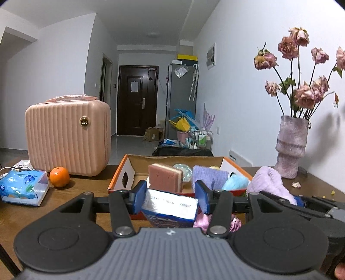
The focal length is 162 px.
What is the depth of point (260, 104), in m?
1.025
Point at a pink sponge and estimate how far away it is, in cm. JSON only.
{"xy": [164, 177], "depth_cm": 31.6}
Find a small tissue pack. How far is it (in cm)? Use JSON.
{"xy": [170, 207], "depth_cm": 13.6}
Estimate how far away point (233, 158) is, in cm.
143.4
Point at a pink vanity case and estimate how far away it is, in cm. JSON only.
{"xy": [68, 138], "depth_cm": 40.2}
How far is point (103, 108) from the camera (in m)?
0.444
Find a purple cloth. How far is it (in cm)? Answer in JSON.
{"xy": [210, 175], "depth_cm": 36.7}
